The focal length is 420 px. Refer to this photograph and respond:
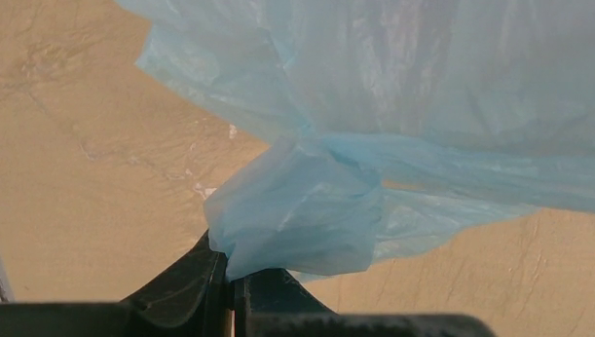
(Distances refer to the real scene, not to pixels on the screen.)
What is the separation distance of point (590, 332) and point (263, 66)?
260 millimetres

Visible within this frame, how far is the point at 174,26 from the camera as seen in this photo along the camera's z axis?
24.0 cm

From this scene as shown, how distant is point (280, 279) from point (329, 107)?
0.170 m

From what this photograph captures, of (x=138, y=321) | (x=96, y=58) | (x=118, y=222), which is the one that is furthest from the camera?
(x=118, y=222)

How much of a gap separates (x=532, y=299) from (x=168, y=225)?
24.2 cm

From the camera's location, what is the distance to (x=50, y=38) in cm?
25.7

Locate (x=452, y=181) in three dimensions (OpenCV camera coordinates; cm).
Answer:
(8.9, 0.7, 25.1)

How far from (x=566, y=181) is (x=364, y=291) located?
13.6cm

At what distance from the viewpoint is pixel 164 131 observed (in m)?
0.269

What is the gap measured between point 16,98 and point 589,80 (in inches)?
13.85

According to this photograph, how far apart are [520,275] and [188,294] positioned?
0.252 metres

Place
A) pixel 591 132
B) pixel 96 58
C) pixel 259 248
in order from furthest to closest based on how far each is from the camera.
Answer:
pixel 96 58 > pixel 591 132 > pixel 259 248

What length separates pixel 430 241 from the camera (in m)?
0.268

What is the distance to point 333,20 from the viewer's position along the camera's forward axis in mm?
232

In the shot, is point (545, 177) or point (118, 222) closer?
point (545, 177)

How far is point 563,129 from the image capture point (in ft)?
0.784

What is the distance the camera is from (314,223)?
104 mm

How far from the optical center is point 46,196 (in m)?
0.298

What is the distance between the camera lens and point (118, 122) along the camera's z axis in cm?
27.1

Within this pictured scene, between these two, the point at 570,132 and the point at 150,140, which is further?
the point at 150,140

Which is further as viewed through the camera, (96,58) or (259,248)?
(96,58)

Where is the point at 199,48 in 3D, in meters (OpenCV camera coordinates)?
(-0.058, -0.071, 0.241)

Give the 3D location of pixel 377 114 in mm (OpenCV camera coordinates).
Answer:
(46, -32, 249)
